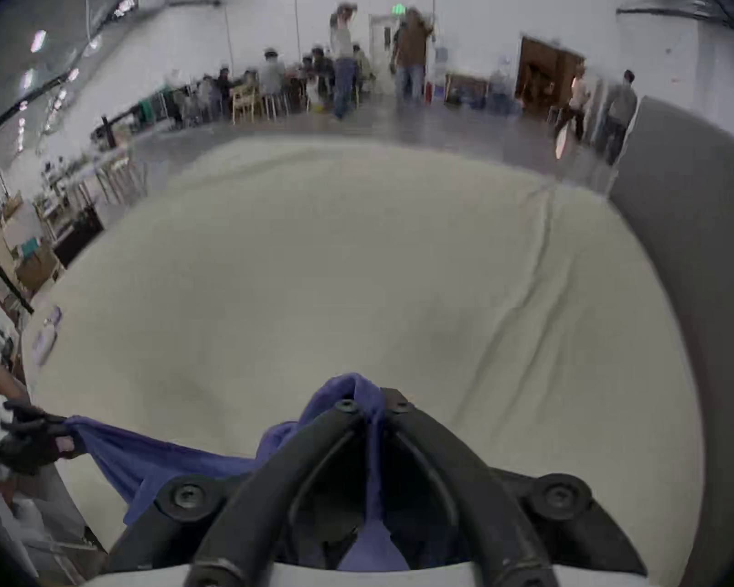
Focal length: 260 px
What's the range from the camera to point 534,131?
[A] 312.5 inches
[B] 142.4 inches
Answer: B
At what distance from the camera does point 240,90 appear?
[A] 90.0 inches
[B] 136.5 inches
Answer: B
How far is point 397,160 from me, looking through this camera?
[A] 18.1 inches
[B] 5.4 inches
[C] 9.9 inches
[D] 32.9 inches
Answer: D
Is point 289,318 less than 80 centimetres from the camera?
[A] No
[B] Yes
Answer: B
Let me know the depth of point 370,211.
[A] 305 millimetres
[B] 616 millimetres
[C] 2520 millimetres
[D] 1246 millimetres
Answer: B
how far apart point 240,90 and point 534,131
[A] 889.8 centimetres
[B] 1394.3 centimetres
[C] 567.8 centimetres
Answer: C
